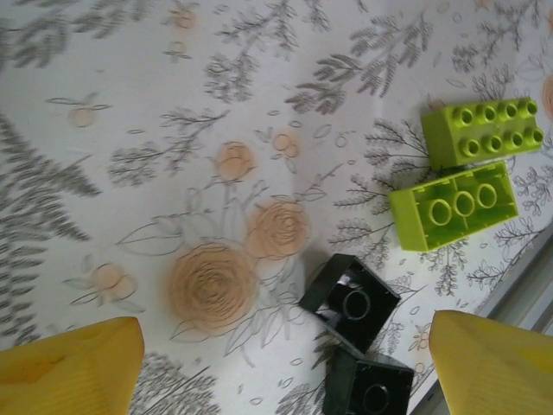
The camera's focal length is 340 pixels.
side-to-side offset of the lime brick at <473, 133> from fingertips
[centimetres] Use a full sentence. The side-to-side move that centers the gripper on the lime brick at <473, 133> is 10.0 centimetres right.
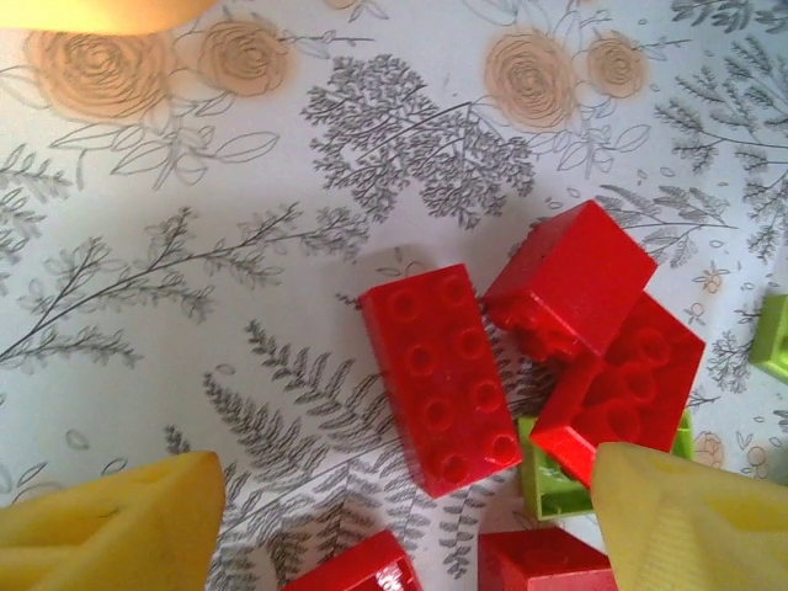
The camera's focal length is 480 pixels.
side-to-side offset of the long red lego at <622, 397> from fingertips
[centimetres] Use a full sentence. The side-to-side move that centers the gripper on the long red lego at <622, 397> is 6.5 centimetres right.
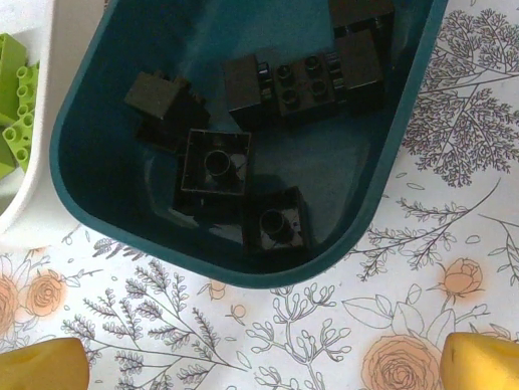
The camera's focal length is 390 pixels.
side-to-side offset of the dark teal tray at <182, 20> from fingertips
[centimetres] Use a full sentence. The side-to-side move that centers the gripper on the dark teal tray at <182, 20> is 5.0 centimetres left.
